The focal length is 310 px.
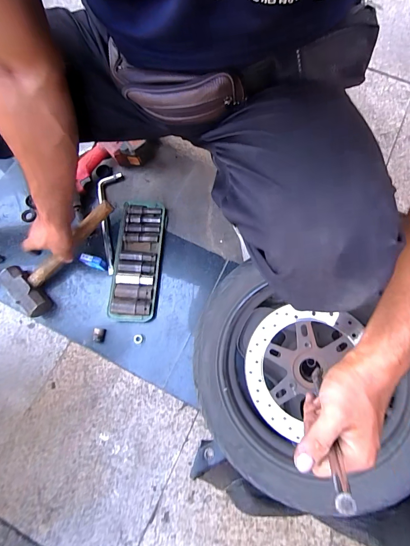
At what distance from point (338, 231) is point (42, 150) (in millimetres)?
413

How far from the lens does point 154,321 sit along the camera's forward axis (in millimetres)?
688

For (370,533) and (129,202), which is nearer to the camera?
(370,533)

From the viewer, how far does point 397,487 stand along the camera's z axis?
1.534ft

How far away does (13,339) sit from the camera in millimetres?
693

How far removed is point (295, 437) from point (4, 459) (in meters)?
0.535

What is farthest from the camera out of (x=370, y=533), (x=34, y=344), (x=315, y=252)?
(x=34, y=344)

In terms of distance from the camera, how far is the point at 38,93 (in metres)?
0.365

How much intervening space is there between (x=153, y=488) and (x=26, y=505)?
8.79 inches

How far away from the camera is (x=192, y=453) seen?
24.78 inches

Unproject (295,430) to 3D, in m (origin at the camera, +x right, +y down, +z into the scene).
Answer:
(0.146, 0.239, 0.509)

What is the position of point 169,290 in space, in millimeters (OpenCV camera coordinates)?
(-74, 29, 697)

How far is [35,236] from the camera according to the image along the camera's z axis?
1.948 feet

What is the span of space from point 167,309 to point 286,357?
11.04 inches

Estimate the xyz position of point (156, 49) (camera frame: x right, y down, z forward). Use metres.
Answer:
(-0.053, -0.250, 0.313)

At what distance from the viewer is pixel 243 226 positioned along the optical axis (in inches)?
11.16

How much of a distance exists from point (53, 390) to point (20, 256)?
0.990 ft

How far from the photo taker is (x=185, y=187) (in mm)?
750

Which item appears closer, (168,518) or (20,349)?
(168,518)

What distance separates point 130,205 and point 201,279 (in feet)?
0.797

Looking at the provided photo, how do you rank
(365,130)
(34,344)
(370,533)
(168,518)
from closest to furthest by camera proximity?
(365,130) → (370,533) → (168,518) → (34,344)

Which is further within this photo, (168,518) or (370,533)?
(168,518)

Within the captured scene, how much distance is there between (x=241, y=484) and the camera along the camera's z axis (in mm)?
573
